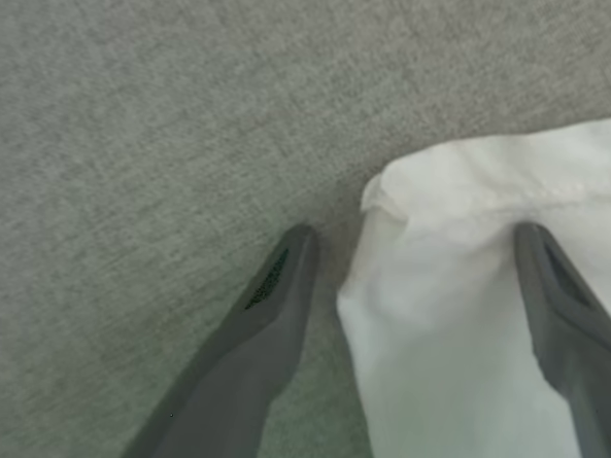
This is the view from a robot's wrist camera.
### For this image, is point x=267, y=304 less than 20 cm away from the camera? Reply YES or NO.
YES

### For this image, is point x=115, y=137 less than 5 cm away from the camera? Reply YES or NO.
NO

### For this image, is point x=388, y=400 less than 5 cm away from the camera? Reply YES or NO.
NO

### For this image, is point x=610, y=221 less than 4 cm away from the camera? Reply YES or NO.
NO

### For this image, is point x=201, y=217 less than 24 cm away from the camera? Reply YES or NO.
YES

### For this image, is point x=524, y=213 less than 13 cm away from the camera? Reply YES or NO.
YES

